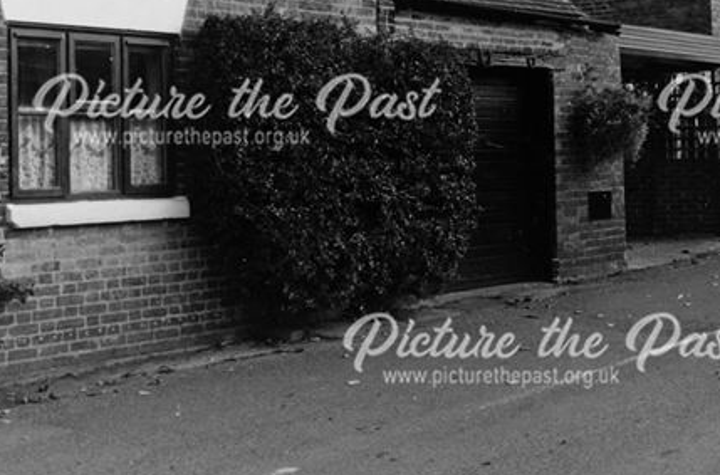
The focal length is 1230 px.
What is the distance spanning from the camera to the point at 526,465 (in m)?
6.94

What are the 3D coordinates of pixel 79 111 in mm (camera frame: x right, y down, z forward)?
(-2283, -1056, 10571)

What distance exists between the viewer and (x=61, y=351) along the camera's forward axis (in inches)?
407

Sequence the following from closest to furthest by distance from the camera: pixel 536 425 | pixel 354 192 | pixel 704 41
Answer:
pixel 536 425 < pixel 354 192 < pixel 704 41

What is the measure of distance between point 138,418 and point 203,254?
2798 mm

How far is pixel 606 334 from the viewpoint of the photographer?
37.2 ft

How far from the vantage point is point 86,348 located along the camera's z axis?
1052cm

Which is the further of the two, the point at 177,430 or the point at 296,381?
the point at 296,381

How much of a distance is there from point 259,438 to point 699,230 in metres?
14.7

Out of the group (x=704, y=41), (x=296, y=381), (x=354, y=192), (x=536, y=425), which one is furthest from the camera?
(x=704, y=41)

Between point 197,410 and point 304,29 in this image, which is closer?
point 197,410

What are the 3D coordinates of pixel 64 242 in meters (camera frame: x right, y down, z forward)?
(-2.33, 0.02, 10.38)

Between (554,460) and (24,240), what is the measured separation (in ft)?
16.3

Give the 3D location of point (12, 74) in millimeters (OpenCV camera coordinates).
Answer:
(-2664, -1283, 9995)

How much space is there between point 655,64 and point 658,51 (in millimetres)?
1930

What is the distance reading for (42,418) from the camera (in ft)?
29.3

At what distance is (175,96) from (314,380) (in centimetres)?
292

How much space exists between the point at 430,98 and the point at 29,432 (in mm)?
5382

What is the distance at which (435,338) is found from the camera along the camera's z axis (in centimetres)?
1158

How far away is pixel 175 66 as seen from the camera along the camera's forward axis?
11069 mm

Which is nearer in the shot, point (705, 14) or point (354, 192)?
point (354, 192)

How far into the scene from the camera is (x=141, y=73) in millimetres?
11032
